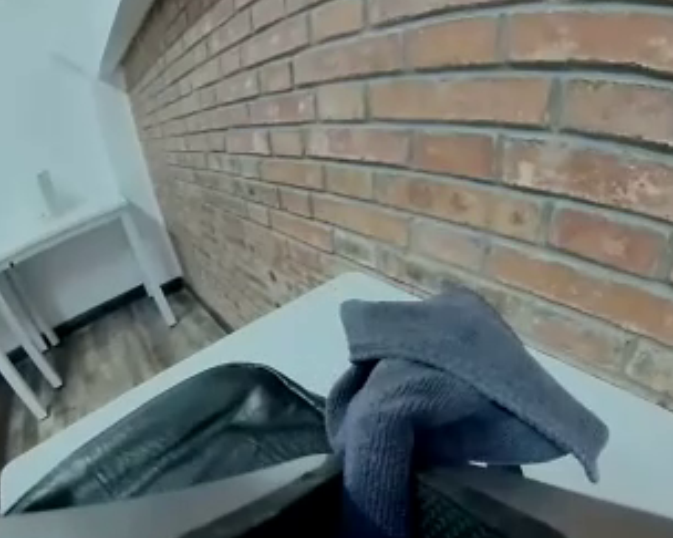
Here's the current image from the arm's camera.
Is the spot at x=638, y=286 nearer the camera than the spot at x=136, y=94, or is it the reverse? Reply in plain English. Of the spot at x=638, y=286 and the spot at x=136, y=94, the camera is closer to the spot at x=638, y=286.
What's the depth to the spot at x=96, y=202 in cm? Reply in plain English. The picture puts the spot at x=96, y=202 at a depth of 173.6cm.
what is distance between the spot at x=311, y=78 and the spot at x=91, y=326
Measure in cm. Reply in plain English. The vector from the spot at x=311, y=78 to the spot at x=91, y=326 has a length of 233.5cm.
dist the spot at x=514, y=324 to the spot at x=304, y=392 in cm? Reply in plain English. Between the spot at x=514, y=324 and the spot at x=304, y=392, the distance is 28.4cm.
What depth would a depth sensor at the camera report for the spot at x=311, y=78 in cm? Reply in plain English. From the viewpoint of this photo, the spot at x=311, y=78 is 49.3cm away.
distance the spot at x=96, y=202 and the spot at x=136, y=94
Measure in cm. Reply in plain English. The straight-line distance between the spot at x=96, y=202 and the spot at x=136, y=94 is 65.4cm.
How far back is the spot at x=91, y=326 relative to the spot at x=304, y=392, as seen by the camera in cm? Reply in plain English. The spot at x=91, y=326 sits deeper in the scene than the spot at x=304, y=392, by 180.7cm.
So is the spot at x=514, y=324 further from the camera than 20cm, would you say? Yes.
